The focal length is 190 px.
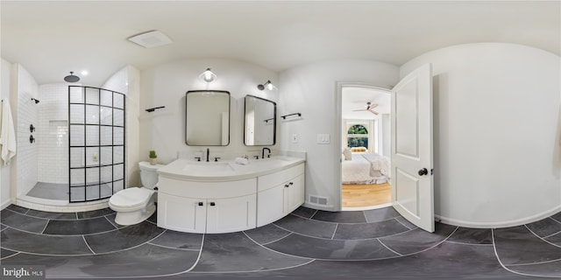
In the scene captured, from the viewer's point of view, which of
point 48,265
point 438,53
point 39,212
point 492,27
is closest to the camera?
point 48,265

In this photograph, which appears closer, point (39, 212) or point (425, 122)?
point (39, 212)

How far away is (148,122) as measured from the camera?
1.49 meters

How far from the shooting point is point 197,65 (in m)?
1.67

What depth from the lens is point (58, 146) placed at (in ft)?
4.23

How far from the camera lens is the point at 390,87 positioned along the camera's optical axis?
226 cm

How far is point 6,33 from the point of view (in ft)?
3.88

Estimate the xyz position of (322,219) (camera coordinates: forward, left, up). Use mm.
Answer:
(1942, -416, -792)

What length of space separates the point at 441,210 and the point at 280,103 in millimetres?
2065

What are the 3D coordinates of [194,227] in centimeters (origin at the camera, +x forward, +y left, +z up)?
(159, 71, -72)

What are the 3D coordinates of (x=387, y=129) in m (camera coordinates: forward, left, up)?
(5.90, -3.25, 0.33)

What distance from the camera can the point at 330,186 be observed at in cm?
230

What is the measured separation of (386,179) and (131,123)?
13.4 ft

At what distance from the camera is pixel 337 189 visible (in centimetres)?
228

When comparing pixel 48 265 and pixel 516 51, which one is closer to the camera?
pixel 48 265

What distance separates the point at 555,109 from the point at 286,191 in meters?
2.88

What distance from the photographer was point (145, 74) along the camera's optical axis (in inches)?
57.6

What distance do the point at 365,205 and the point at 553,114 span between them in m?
2.08

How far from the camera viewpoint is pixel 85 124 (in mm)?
1313

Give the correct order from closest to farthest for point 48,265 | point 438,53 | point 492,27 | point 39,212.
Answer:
point 48,265 → point 39,212 → point 492,27 → point 438,53

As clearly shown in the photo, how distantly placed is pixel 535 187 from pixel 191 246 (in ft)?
10.8

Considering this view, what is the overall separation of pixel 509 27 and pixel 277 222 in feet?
8.45

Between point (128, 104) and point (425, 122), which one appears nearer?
point (128, 104)
